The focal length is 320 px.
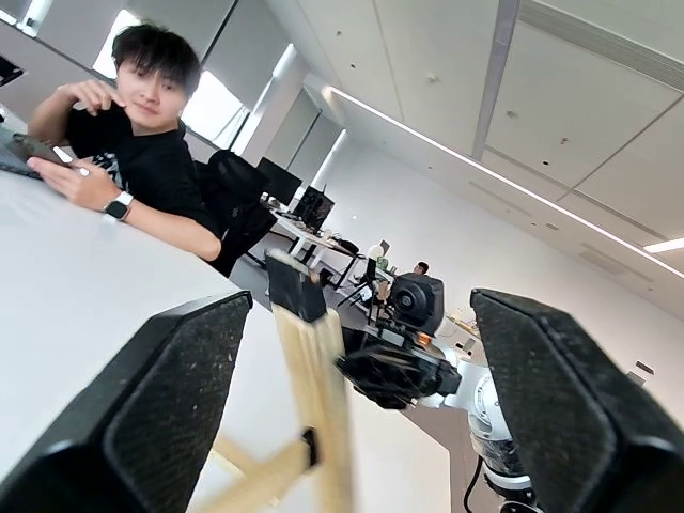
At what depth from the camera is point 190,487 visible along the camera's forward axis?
68mm

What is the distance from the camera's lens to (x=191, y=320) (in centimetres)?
6.8

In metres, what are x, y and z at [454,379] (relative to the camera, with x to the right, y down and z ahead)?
(0.097, 0.097, 0.306)

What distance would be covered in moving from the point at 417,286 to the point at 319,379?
121mm

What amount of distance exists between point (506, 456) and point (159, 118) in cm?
101.0

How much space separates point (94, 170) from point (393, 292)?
752 millimetres

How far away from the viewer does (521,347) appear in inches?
2.76

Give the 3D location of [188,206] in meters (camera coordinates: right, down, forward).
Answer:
(-0.433, -0.188, 0.861)

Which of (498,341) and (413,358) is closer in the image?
(498,341)

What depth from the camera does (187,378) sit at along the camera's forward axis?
2.58 inches

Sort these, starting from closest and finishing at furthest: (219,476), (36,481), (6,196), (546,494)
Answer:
1. (36,481)
2. (546,494)
3. (219,476)
4. (6,196)

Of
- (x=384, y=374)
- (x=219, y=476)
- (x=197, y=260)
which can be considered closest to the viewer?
(x=384, y=374)

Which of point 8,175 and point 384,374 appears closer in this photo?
point 384,374

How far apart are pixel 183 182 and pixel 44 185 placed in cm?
28.2

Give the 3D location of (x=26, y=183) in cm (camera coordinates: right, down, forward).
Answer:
(-67.1, -19.5, 66.1)

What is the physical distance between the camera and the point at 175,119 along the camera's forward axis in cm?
87.1

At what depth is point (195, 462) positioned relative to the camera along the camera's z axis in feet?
0.224

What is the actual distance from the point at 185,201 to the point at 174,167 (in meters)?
0.098

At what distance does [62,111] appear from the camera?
83.0 centimetres

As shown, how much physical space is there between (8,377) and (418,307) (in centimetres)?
37.6

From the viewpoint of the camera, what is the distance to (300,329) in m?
0.208

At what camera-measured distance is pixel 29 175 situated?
0.688 metres
